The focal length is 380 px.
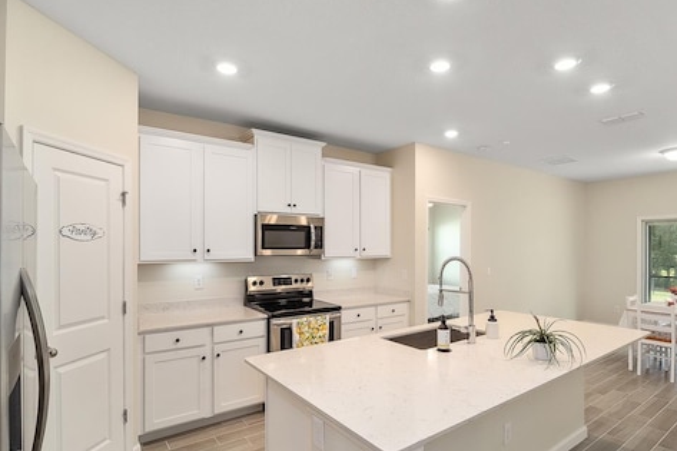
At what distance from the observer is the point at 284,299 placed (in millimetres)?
3915

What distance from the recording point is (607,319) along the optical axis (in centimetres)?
644

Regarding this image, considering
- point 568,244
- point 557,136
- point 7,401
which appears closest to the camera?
point 7,401

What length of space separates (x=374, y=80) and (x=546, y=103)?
153 centimetres

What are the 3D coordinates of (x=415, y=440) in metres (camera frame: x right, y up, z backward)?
(0.25, -0.68, -1.13)

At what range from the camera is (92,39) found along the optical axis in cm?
241

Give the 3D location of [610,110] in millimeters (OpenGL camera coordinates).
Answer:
(2429, 1009, -3288)

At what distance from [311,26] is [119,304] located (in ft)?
6.98

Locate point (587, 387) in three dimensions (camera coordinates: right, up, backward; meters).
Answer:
(2.61, -1.69, -3.67)

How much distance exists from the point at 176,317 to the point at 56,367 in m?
1.16

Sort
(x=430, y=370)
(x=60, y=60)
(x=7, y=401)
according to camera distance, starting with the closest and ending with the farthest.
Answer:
(x=7, y=401), (x=430, y=370), (x=60, y=60)

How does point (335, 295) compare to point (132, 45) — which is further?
point (335, 295)

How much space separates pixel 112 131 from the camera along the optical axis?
2624 mm

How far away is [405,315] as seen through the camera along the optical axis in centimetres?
429

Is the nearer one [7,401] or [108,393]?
[7,401]

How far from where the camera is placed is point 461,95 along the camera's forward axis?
307cm

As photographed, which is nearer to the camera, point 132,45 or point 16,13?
point 16,13

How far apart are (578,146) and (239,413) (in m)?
4.73

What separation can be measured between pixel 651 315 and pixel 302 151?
14.3 ft

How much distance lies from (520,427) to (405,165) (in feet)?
10.1

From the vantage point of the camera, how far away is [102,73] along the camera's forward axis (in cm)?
255

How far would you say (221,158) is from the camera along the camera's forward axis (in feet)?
11.5

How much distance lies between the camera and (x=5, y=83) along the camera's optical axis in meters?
1.99
